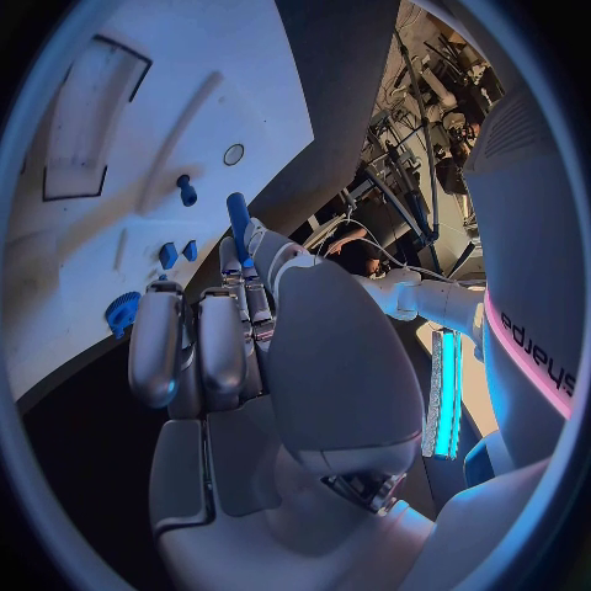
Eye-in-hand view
Has the point at (237, 115) got more than 40 millimetres of space between it and the camera? yes
How far away from the viewer does the point at (172, 154) sit? No need to be exact. approx. 85 millimetres
For my depth test, please say which of the point at (314, 113) and the point at (164, 209) is the farther object. the point at (314, 113)
How long would a straight line from the point at (172, 154) to the point at (164, 209) be? No need to be exact. approx. 51 millimetres
Would you say the point at (218, 239) or the point at (296, 216) is farther from the camera? the point at (296, 216)
